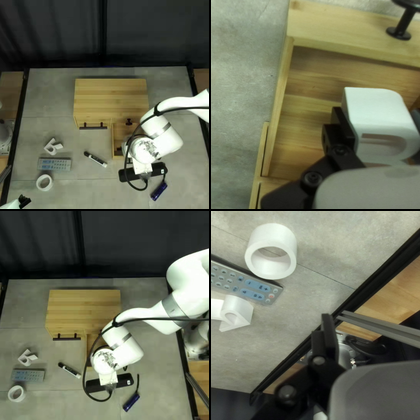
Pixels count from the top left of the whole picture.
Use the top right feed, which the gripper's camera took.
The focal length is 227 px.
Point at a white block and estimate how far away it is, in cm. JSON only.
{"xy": [376, 106], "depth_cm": 16.4}
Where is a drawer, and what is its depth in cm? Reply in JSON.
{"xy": [342, 30], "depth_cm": 14.8}
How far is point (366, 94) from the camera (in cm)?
17.7
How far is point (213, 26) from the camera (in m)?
0.205
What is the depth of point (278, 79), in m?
0.153
